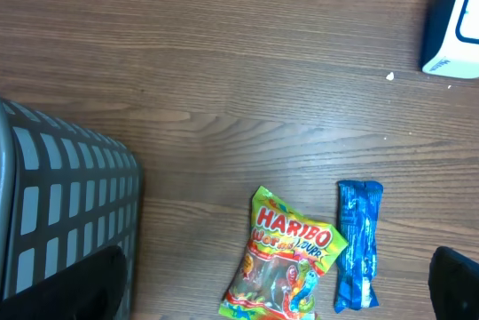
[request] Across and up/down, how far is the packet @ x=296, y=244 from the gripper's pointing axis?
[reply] Go 2.9 cm to the right and 19.0 cm down.
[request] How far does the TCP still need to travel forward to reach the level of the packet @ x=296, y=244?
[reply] About 21.8 cm.
